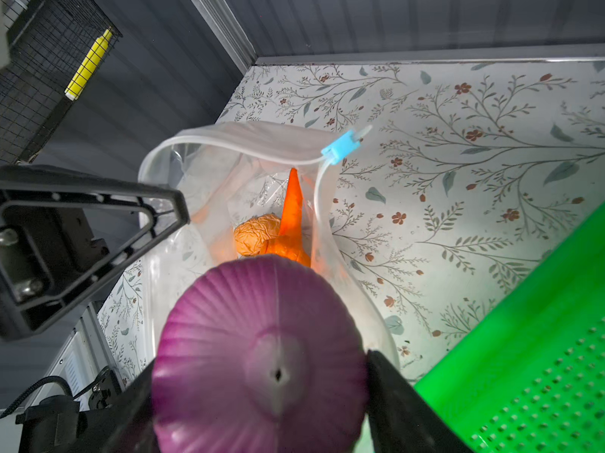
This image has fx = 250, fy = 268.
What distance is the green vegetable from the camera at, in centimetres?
Not in this picture.

Find the purple onion. Give the pixel, then the depth in centimetres.
236,313, 7.4 centimeters

